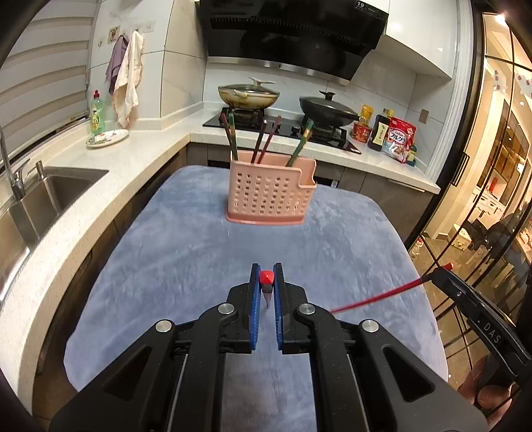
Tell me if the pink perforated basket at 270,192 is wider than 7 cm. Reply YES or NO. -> YES
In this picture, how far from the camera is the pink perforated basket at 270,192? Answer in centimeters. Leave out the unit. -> 41.5
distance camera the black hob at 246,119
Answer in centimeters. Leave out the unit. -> 96.9
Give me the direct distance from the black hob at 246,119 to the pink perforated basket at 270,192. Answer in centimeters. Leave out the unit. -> 72.3
